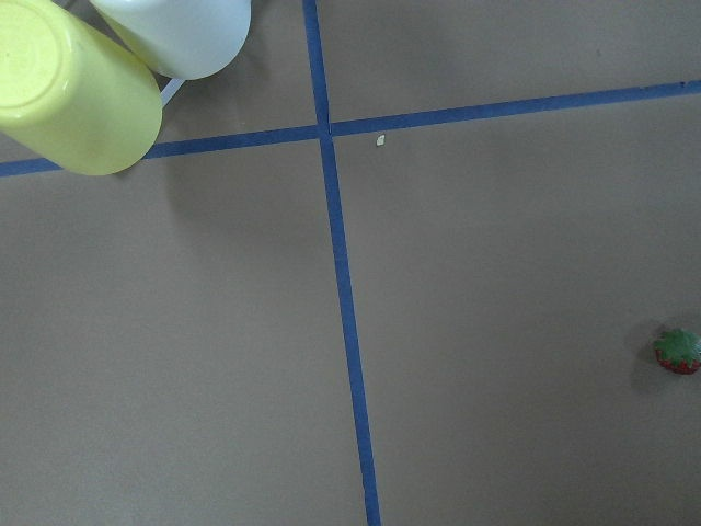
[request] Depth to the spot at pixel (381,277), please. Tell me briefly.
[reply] Roughly 14.5 inches from the viewpoint.
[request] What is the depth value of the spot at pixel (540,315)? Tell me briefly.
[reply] Depth: 14.6 inches.
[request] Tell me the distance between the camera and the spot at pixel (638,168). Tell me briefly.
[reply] 14.6 inches, roughly.
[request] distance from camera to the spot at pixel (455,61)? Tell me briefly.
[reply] Maybe 14.4 inches.
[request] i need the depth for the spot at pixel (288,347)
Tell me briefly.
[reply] About 14.5 inches from the camera.
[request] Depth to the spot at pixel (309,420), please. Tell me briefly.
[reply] I'd estimate 14.5 inches.
